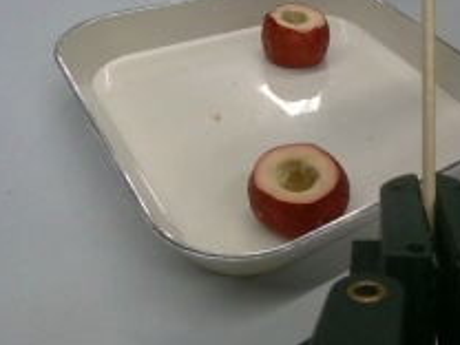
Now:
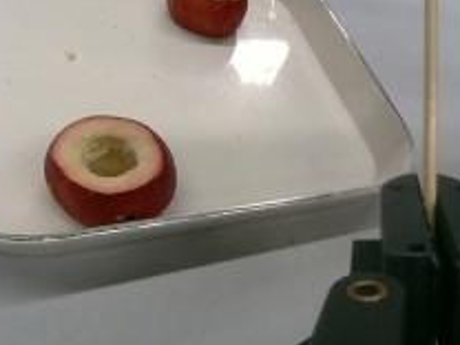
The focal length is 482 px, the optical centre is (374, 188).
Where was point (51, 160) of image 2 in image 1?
[257, 191]
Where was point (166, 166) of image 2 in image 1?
[341, 171]
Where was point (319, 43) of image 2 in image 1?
[395, 41]
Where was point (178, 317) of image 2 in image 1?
hidden
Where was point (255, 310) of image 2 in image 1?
hidden
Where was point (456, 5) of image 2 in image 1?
out of view
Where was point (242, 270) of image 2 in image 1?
hidden
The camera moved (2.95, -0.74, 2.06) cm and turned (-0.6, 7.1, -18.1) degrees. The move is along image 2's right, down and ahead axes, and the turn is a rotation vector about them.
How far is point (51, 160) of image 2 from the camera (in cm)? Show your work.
Match in image 1: (257, 191)
Lens distortion: small
Corrected for the turn = (257, 191) rotated by (0.6, -7.1, 18.1) degrees = (198, 139)
Shift in x = 198 - 51 = 147 px
Pixels from centre = 198 - 374 = -176 px
Depth = (focal length * move right - pixels from centre * move ahead) / shift = (482 * 2.95 - (-176) * 2.06) / 147 = (1421.9 - (-362.56)) / 147 = 1784.46 / 147 = 12.1 cm
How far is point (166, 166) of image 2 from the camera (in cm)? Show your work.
Match in image 1: (341, 171)
Lens distortion: small
Corrected for the turn = (341, 171) rotated by (0.6, -7.1, 18.1) degrees = (289, 147)
Shift in x = 289 - 166 = 123 px
Pixels from centre = 289 - 374 = -85 px
Depth = (focal length * move right - pixels from centre * move ahead) / shift = (482 * 2.95 - (-85) * 2.06) / 123 = (1421.9 - (-175.1)) / 123 = 1597 / 123 = 13.0 cm
